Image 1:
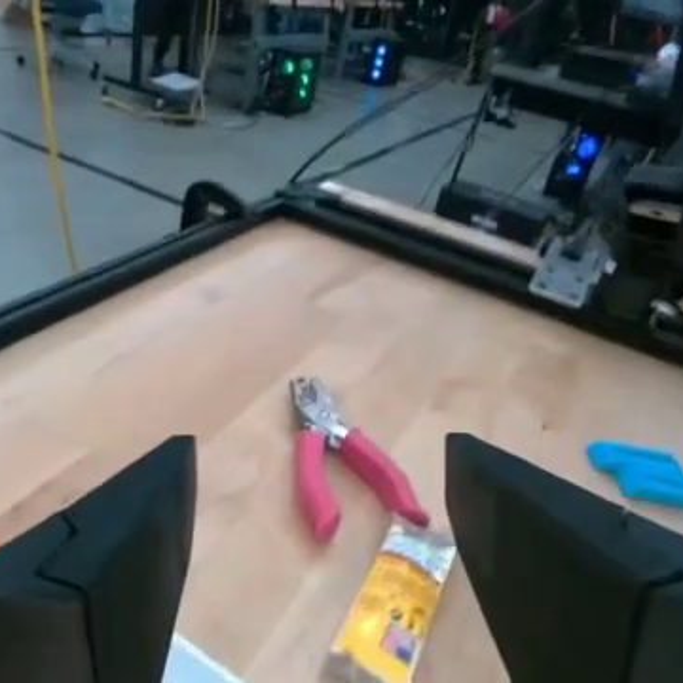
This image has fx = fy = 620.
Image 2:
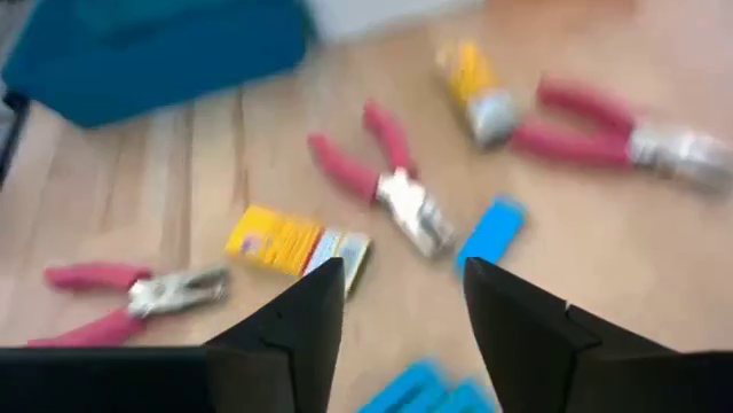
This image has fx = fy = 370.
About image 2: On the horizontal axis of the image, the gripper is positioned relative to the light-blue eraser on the left.
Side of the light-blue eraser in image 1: right.
